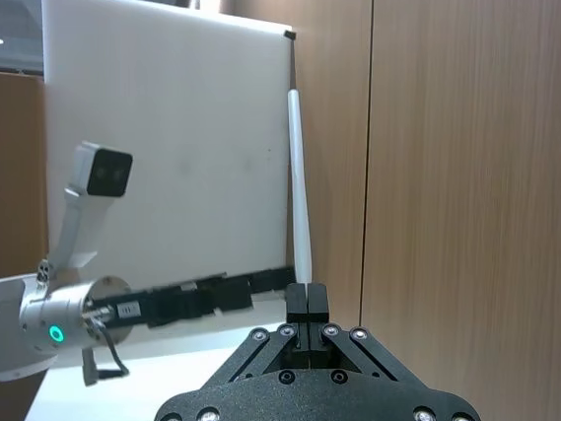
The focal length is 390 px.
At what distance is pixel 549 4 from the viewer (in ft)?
1.14

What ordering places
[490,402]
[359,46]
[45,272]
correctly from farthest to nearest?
[359,46]
[490,402]
[45,272]

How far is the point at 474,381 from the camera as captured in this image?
0.44 m

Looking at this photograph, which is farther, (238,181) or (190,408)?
(238,181)

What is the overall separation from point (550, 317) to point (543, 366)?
0.05 m

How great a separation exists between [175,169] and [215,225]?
0.529 feet

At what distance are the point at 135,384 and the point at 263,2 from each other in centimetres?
102.5

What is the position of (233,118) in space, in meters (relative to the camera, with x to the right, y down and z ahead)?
(-0.110, -0.213, 0.897)

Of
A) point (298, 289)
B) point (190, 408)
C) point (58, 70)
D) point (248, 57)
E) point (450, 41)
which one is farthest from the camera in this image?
point (248, 57)

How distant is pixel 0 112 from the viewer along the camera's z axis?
0.72 metres

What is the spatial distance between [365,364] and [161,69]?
0.84 metres

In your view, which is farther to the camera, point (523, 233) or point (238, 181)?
point (238, 181)

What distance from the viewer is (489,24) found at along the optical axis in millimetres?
406

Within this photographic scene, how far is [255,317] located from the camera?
34.67 inches

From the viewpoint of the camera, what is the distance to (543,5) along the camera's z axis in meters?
0.35

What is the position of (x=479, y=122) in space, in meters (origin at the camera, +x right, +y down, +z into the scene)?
(0.220, -0.097, 0.424)

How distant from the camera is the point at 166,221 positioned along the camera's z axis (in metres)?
0.88

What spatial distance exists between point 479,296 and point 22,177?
81.6 cm

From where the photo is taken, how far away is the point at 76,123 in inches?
31.05

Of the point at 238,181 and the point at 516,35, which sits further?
the point at 238,181

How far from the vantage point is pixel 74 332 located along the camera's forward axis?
30.4 centimetres

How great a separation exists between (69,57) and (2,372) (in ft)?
2.12

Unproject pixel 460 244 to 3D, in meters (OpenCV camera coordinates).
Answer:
(0.213, 0.039, 0.455)
